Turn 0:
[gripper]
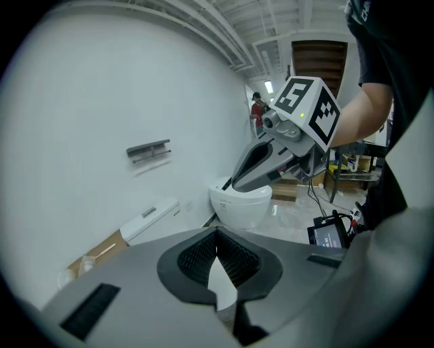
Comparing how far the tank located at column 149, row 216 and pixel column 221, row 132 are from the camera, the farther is pixel column 221, row 132.
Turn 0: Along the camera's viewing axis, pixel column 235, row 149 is 183.3 cm out.
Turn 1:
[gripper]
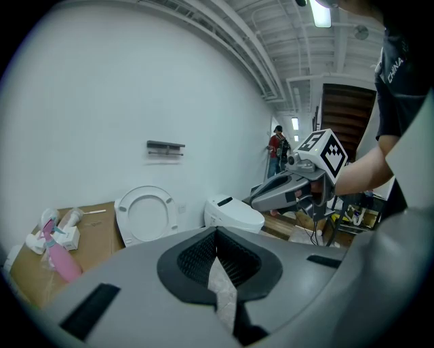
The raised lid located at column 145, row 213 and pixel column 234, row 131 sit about 146.6 cm from each other.
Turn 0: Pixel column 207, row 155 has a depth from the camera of 120.4 cm.
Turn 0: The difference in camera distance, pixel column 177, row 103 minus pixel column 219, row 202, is -26.5 cm.
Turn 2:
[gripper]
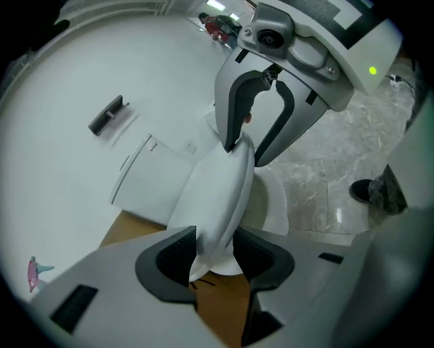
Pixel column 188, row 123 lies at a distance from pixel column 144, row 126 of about 36.7 cm.
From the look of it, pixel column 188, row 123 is 82.0 cm from the camera.
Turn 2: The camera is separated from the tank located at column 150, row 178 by 41.2 cm.
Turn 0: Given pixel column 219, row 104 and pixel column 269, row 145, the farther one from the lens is pixel column 219, row 104.
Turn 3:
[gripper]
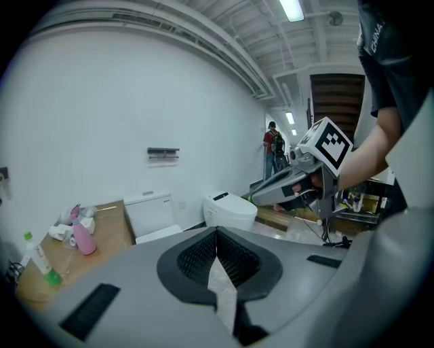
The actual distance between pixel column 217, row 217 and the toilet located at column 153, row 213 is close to 67.5 cm.
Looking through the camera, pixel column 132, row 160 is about 75.8 cm away.
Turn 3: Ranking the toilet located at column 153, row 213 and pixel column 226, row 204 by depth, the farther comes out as pixel column 226, row 204.
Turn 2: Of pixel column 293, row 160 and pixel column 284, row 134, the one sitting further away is pixel column 293, row 160.
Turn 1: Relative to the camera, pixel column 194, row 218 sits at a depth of 119.3 cm.
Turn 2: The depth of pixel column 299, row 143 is 61.1 cm.
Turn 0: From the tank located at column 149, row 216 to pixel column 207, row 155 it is 89.9 cm.
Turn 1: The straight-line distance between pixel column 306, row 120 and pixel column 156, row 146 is 449.7 cm.
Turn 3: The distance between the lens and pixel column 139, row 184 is 82.3 cm.
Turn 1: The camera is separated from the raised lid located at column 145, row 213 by 53.5 cm.
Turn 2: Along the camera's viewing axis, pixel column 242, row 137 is 12.9 cm out.
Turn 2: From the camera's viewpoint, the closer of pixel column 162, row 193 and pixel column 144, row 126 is pixel column 162, row 193.
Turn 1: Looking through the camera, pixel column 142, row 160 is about 68.6 cm away.
